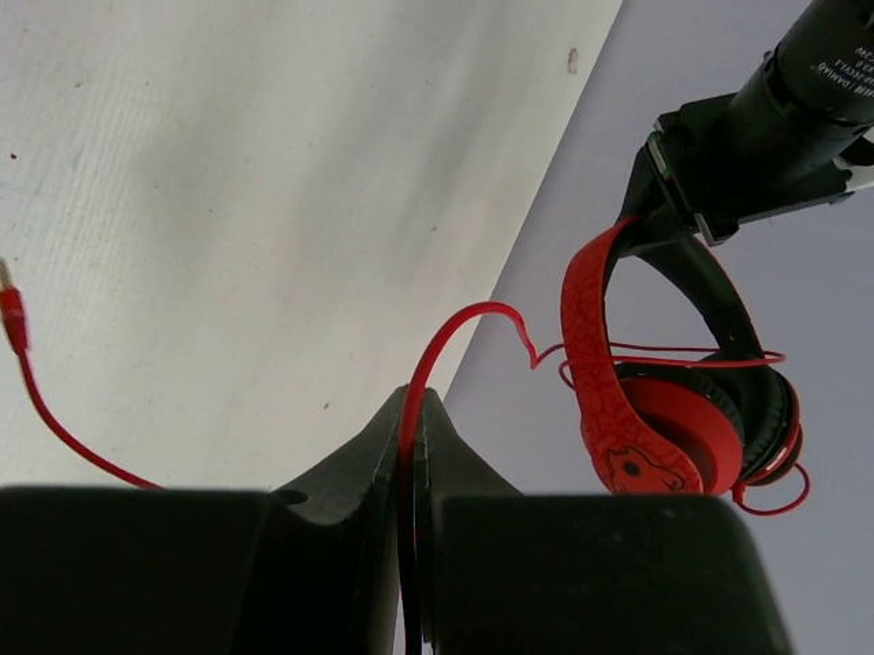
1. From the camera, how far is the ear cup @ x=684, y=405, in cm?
Around 27.7 cm.
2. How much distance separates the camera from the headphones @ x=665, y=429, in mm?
Around 277 mm.
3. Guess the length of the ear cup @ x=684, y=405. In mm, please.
Around 71 mm.
